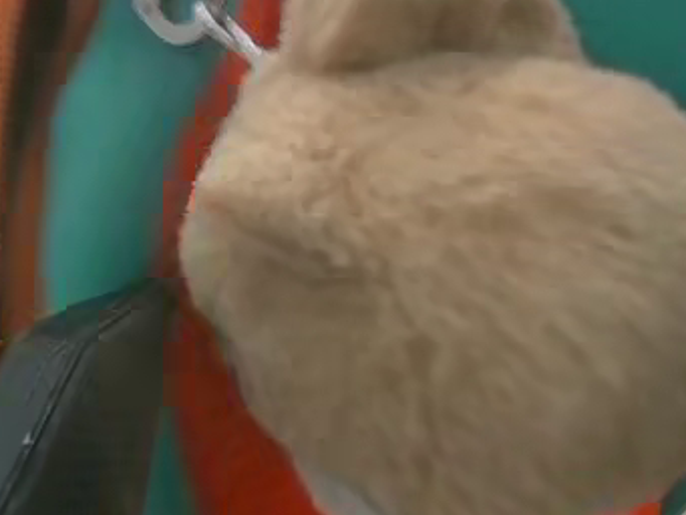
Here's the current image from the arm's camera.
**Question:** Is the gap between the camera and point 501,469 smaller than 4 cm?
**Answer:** Nope.

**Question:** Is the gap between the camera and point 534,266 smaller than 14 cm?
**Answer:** Yep.

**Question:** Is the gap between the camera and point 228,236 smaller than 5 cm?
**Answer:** Nope.

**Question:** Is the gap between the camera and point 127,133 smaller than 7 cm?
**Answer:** Nope.

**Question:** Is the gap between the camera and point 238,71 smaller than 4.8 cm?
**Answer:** Nope.

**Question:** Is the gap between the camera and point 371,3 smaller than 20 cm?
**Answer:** Yep.

